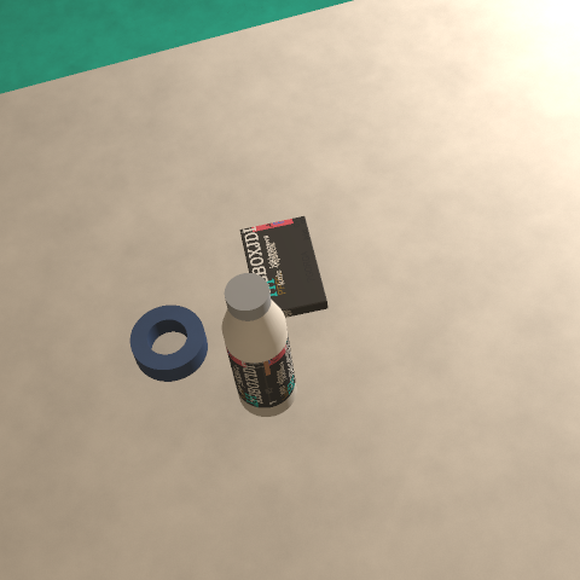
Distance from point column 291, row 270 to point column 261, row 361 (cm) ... 14.5
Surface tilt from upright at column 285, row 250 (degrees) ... 90
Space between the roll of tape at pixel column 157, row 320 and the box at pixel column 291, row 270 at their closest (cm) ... 4.4
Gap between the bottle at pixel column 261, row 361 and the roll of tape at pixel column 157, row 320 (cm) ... 3.6
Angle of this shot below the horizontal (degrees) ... 56
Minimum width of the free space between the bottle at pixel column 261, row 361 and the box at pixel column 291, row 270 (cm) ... 3.9
